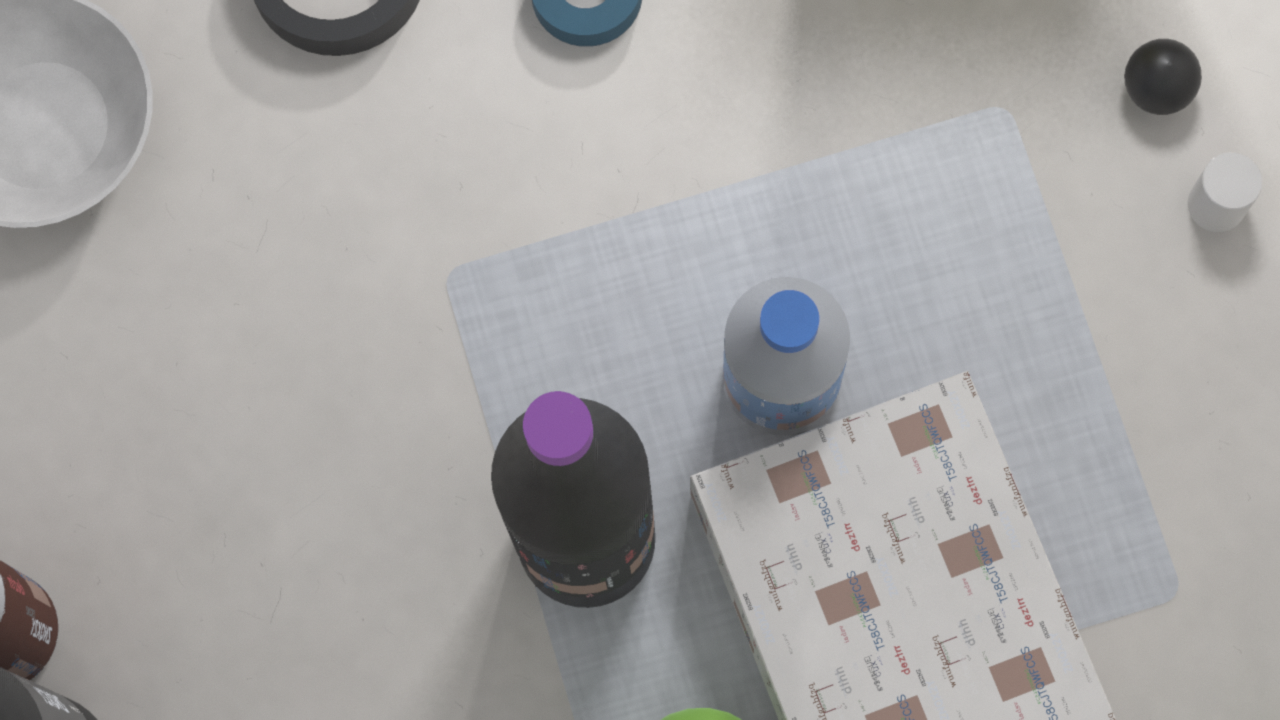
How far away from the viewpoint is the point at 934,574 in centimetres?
136.0

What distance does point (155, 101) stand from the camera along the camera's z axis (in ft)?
4.892

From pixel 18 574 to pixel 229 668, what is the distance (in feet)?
0.415

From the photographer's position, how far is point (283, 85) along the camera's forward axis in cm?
149.2

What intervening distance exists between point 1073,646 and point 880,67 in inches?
14.00

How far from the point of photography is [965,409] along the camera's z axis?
4.527 feet

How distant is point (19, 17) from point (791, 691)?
583 millimetres

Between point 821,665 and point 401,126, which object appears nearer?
point 821,665

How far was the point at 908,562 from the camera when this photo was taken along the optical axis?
4.466ft

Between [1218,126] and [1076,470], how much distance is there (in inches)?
8.55

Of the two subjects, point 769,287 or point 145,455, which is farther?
point 145,455

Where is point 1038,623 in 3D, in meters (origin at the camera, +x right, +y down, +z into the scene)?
(0.207, 0.137, 1.352)

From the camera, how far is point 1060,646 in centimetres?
134.9

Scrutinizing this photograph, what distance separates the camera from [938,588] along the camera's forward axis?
1.358 meters

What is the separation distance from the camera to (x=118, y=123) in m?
1.479

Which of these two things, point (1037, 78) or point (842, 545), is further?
point (1037, 78)

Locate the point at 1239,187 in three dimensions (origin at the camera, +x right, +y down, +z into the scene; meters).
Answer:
(0.327, -0.094, 1.418)
